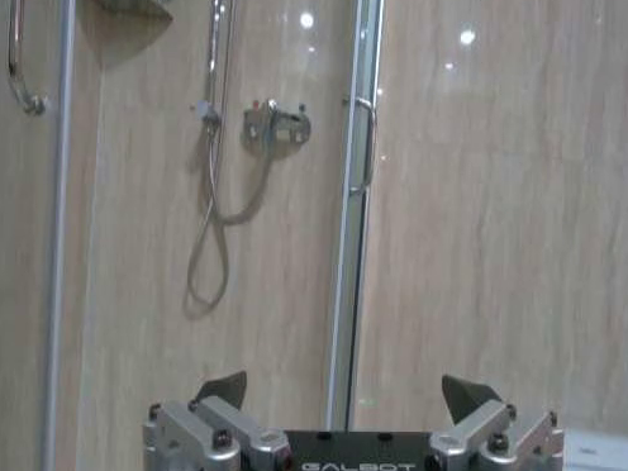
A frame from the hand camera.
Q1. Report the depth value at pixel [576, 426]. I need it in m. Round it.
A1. 1.2 m

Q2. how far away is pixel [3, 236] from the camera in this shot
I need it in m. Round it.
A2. 1.0 m

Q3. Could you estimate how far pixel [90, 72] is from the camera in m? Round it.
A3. 1.2 m

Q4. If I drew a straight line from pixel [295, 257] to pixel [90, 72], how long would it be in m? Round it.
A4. 0.7 m

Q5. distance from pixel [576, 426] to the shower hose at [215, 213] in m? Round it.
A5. 1.2 m

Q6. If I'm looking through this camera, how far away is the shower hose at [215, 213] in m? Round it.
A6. 1.2 m

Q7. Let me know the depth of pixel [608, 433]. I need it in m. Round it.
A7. 1.2 m

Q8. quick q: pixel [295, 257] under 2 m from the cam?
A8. yes

